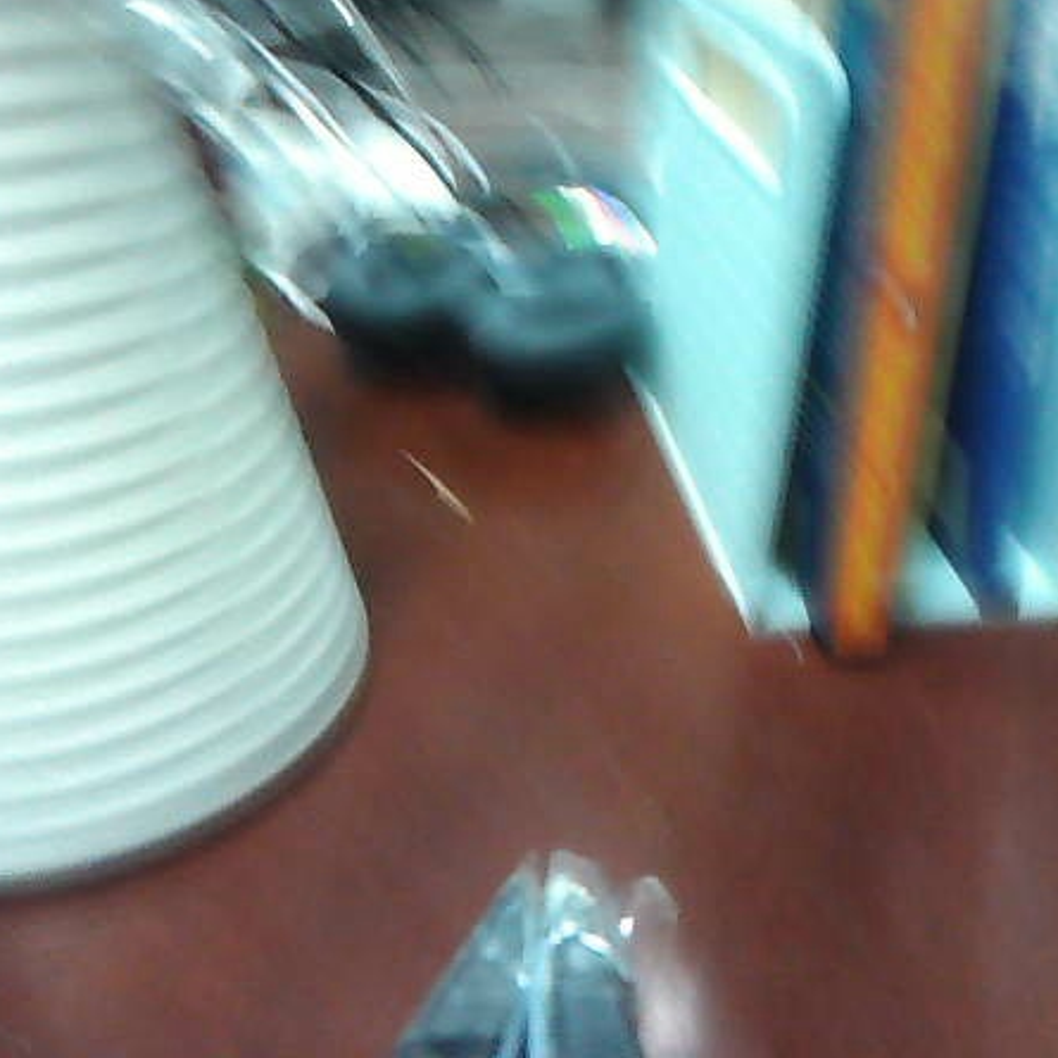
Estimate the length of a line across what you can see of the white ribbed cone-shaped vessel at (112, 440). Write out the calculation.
Real size ≈ 18.0 cm
Edges: (112, 58), (112, 857)
Size in pixels = 857 − 58 = 799 px
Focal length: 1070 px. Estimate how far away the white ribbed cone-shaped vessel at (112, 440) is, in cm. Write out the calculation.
Depth = focal length × real size ÷ size in pixels = 1070 × 18.0 ÷ 799 = 24.1 cm
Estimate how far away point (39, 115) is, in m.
0.215
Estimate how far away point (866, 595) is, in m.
0.348
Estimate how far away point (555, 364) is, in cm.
46.7
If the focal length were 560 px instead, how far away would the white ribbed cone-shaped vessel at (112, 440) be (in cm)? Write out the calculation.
Depth = focal length × real size ÷ size in pixels = 560 × 18.0 ÷ 799 = 12.6 cm
